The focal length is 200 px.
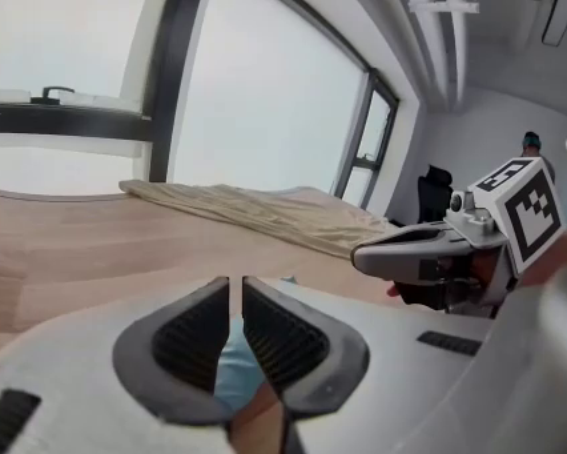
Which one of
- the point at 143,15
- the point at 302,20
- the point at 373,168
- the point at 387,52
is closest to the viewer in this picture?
the point at 143,15

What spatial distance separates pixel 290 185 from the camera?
151.3 centimetres

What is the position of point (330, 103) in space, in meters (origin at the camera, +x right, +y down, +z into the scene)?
(0.407, -0.926, 1.384)

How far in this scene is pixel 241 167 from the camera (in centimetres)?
109.7

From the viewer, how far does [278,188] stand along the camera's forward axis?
1.426 meters

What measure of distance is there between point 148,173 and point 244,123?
0.570m

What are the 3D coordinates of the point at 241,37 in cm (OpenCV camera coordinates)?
(-15.5, -89.7, 68.3)

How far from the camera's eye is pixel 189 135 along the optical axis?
0.785m

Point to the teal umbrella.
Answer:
[233, 370]

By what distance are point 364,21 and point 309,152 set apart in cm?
96.3

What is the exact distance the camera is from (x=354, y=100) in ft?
5.269

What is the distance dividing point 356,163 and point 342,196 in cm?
38.1

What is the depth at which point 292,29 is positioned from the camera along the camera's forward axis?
834 mm

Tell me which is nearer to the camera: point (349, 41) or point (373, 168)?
point (349, 41)

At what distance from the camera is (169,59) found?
479 millimetres

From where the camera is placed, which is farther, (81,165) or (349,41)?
(349,41)

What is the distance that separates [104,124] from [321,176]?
162.0cm

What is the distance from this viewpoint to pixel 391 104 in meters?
2.067
